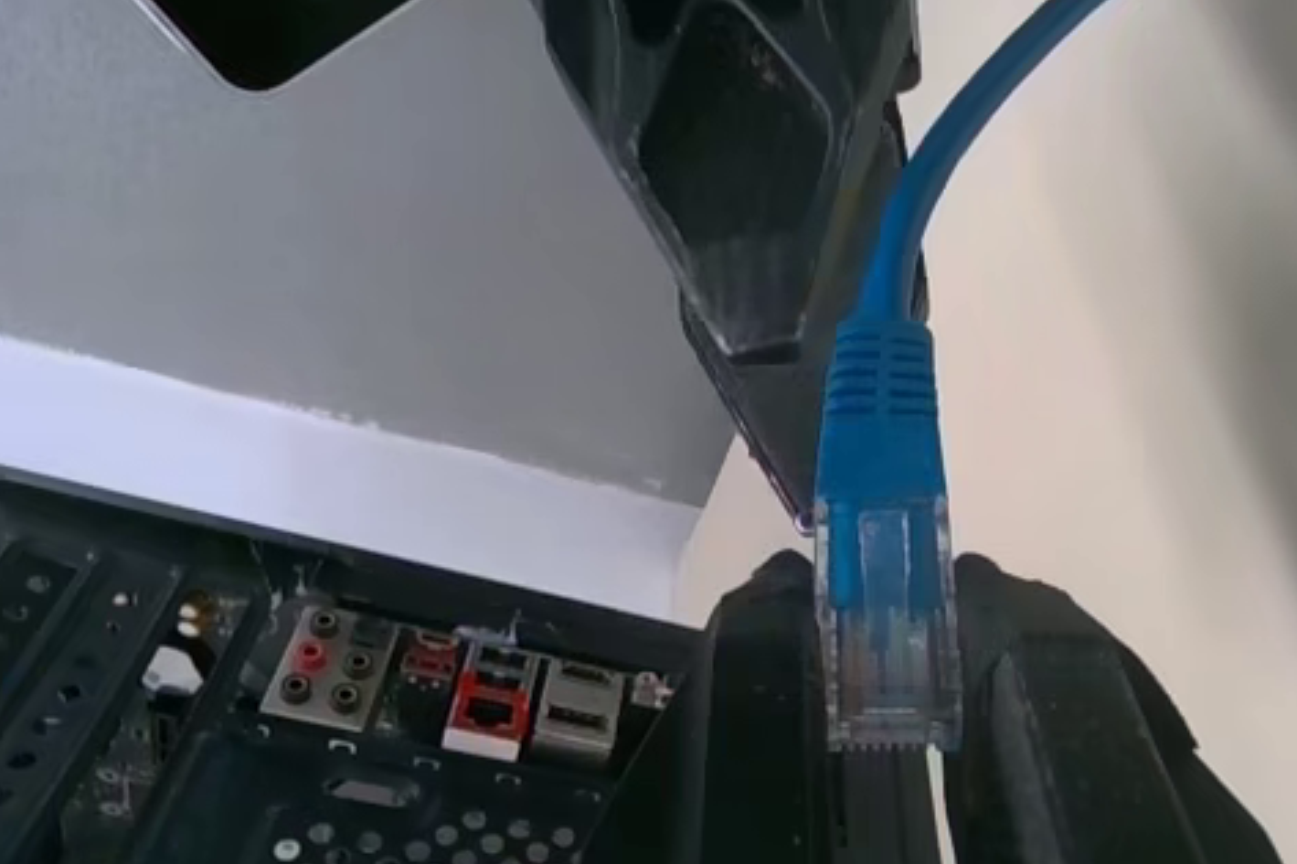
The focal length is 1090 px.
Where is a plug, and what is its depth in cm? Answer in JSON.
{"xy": [887, 580], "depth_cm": 8.6}
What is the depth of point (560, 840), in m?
0.252
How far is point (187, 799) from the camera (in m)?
0.232
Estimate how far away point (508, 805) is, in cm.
25.4
